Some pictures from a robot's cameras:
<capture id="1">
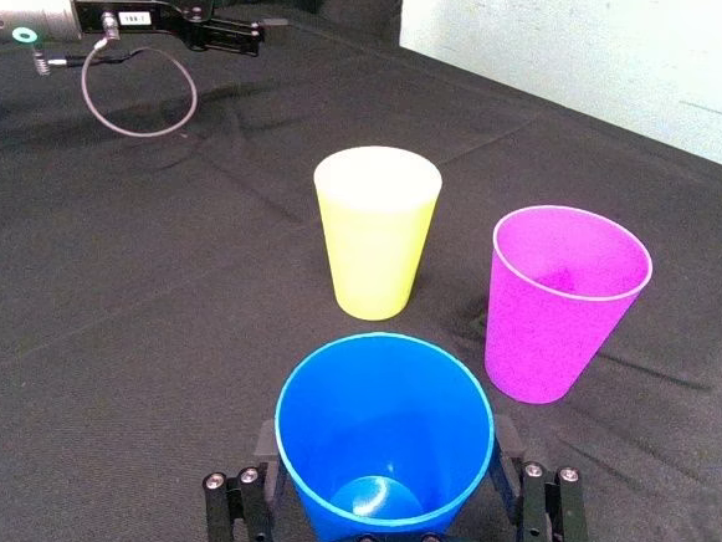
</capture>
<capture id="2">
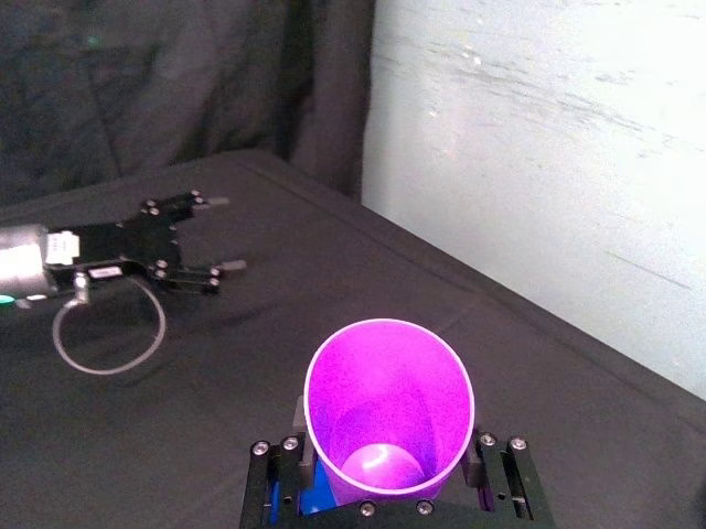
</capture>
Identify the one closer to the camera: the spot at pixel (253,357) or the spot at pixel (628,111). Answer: the spot at pixel (253,357)
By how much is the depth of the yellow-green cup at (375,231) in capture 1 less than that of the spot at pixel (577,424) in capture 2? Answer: 14.9 cm
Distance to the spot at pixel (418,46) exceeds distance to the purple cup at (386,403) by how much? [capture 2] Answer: 64.1 cm
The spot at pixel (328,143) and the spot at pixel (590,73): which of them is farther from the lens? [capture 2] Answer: the spot at pixel (328,143)
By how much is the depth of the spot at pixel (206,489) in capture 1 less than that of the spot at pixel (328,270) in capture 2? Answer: 40.6 cm
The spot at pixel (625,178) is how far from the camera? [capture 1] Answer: 42.0 cm
